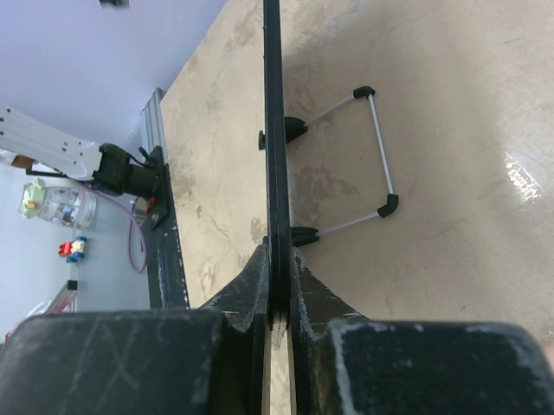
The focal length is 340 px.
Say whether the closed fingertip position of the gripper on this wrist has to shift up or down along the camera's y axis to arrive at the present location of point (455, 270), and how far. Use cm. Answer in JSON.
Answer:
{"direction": "down", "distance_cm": 2.9}

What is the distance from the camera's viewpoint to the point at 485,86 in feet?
0.966

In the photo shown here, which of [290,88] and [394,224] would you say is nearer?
[394,224]

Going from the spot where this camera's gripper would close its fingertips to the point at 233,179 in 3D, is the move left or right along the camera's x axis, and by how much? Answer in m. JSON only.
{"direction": "left", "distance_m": 0.079}

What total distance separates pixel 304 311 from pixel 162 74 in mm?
895

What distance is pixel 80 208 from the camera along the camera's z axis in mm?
977

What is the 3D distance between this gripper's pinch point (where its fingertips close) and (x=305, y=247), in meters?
0.252

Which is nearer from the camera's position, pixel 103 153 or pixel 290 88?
pixel 290 88

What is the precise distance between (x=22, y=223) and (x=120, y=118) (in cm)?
53.3

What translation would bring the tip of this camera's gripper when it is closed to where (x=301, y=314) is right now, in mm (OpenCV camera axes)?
(6, 6, -70)

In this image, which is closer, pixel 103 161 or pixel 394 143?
pixel 394 143

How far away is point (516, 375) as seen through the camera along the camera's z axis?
0.031 m

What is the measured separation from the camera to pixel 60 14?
678 mm

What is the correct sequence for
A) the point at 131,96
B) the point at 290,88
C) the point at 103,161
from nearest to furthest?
the point at 290,88 < the point at 103,161 < the point at 131,96

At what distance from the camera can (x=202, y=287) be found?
53.3 cm

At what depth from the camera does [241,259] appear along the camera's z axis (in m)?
0.478

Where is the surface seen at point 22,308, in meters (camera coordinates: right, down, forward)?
(-0.788, 0.288, 1.015)

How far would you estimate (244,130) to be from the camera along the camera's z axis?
0.547 metres

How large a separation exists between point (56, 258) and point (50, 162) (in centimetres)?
71.2

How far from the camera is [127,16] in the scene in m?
0.716

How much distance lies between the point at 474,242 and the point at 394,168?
0.106m

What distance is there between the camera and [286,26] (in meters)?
0.530

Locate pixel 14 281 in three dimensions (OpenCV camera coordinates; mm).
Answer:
(-822, 209, 1025)

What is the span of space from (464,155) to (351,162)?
4.64 inches

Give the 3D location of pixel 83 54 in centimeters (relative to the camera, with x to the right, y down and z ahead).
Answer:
(-44.6, -35.4, 74.8)

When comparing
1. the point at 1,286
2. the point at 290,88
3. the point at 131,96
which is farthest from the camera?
the point at 1,286

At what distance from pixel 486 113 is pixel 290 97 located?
26.6 cm
